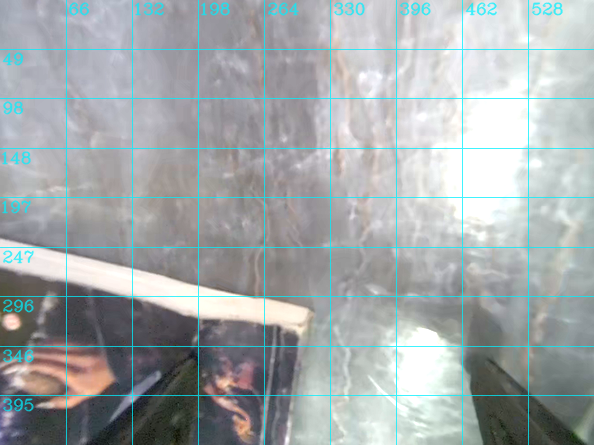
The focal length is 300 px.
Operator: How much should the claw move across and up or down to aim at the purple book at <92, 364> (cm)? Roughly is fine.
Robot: 8 cm to the left and 0 cm up
